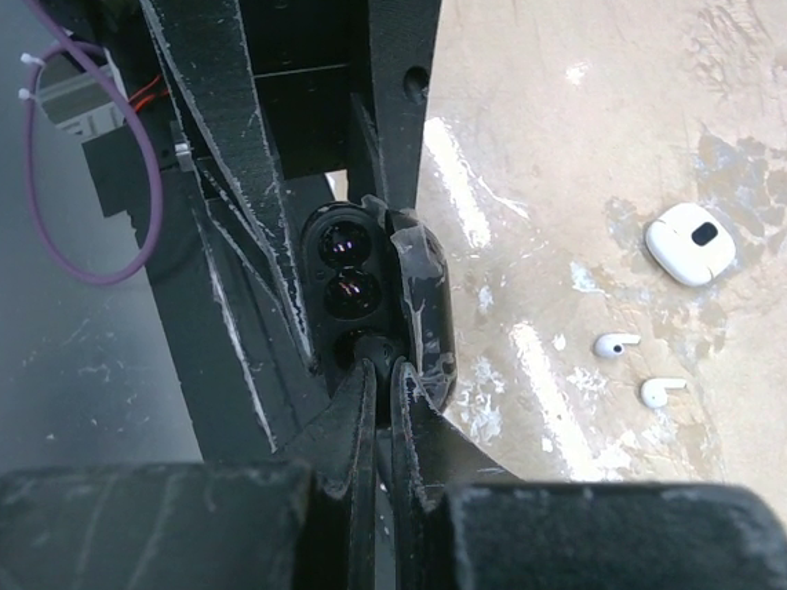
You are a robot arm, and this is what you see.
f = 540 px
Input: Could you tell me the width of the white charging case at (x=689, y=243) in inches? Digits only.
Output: 1.8
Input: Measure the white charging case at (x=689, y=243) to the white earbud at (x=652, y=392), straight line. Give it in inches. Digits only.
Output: 4.0
